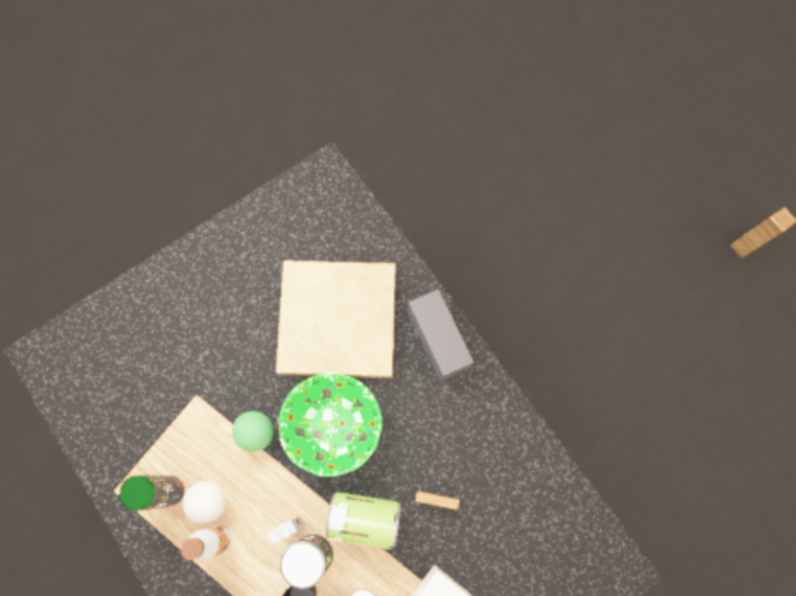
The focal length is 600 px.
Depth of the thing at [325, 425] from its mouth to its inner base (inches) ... 2
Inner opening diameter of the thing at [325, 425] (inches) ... 6
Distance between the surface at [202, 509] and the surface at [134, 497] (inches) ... 4
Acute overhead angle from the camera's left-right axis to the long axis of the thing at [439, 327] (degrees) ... 66
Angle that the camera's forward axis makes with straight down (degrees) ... 17
